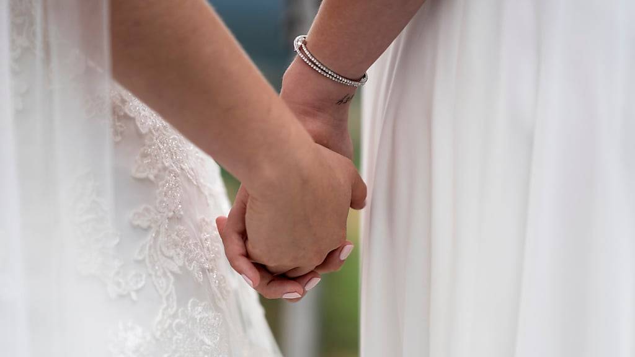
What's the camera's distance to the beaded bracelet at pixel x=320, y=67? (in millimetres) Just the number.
779
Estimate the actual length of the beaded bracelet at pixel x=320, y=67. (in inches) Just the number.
2
